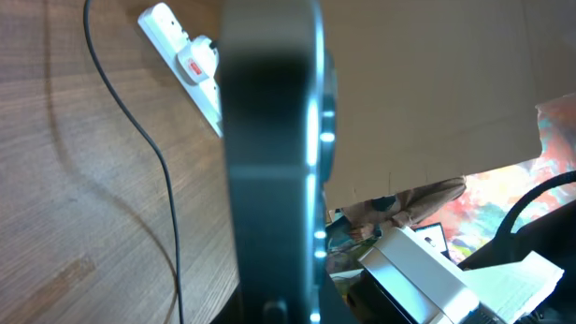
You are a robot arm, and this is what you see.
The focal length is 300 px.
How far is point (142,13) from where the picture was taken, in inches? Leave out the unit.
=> 15.5
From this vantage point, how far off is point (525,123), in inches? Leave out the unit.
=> 33.2
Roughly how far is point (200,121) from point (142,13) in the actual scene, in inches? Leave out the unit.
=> 6.2
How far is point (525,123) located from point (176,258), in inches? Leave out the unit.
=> 38.0
